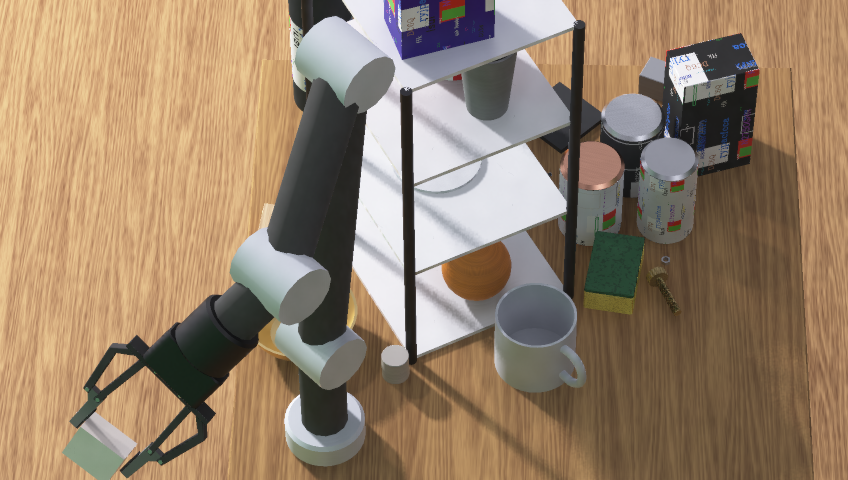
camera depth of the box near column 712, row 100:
3.79 meters
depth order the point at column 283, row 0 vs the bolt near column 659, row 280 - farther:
The point at column 283, row 0
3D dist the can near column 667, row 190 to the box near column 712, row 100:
0.13 meters
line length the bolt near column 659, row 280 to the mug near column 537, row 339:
0.16 meters
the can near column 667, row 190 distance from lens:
3.75 meters
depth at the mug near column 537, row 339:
3.74 meters
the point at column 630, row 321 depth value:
3.76 meters
